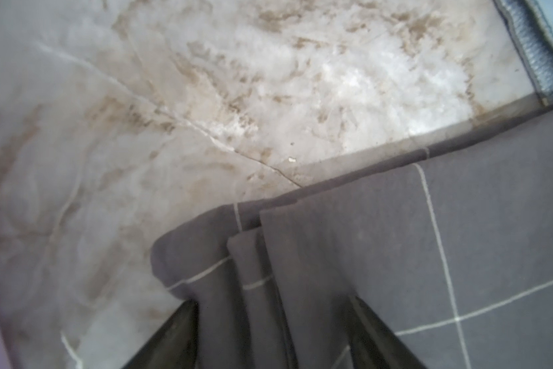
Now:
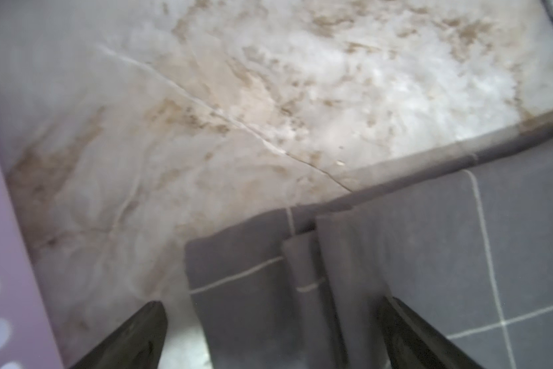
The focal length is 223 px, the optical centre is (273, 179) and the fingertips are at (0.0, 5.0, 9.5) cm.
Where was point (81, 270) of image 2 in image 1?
[20, 276]
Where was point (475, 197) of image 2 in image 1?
[424, 191]
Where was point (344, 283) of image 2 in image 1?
[289, 279]
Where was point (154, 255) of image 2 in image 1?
[98, 259]
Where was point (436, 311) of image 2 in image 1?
[388, 307]
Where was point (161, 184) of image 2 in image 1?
[104, 185]
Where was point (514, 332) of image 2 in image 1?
[468, 328]
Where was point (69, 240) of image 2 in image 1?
[6, 245]
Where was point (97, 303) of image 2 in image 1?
[37, 311]
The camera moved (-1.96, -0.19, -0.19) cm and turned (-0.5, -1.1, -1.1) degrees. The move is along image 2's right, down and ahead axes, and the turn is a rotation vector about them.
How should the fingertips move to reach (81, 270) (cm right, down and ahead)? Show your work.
In image 1: (20, 276)
Lens distortion: small
Without the rotation = (20, 276) rotated by (0.5, 1.1, 1.1) degrees = (29, 267)
Disparity in x = 29 − 81 = -52 px
Pixels from centre = 29 − 273 = -244 px
Depth = (focal length × move right − pixels from centre × move ahead) / disparity = (223 × (-1.96) − (-244) × (-0.19)) / (-52) = (-437.08 − 46.36) / (-52) = -483.44 / (-52) = 9.3 cm
Right of the camera ≈ -8.0 cm
Down from the camera ≈ 3.5 cm
Offset = (right, down, depth) − fingertips = (-8.0, 3.5, 9.3) − (0.0, 5.0, 9.5) = (-8.0, -1.5, -0.2) cm
Is that point where the fingertips would close? no
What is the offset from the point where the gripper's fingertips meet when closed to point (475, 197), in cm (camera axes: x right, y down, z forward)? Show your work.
In image 1: (424, 191)
Lens distortion: small
Without the rotation = (424, 191) rotated by (0.5, 1.1, 1.1) degrees = (430, 192)
Disparity in x = 430 − 475 = -45 px
Pixels from centre = 430 − 273 = 157 px
Depth = (focal length × move right − pixels from centre × move ahead) / disparity = (223 × (-1.96) − 157 × (-0.19)) / (-45) = (-437.08 − (-29.83)) / (-45) = -407.25 / (-45) = 9.1 cm
Right of the camera = (x − centre x) × depth / focal length = (475 − 273) × 9.1 / 223 = 8.2 cm
Down from the camera = (y − centre y) × depth / focal length = (197 − 179) × 9.1 / 223 = 0.7 cm
Offset = (right, down, depth) − fingertips = (8.2, 0.7, 9.1) − (0.0, 5.0, 9.5) = (8.2, -4.3, -0.4) cm
Is that point where the fingertips would close? no
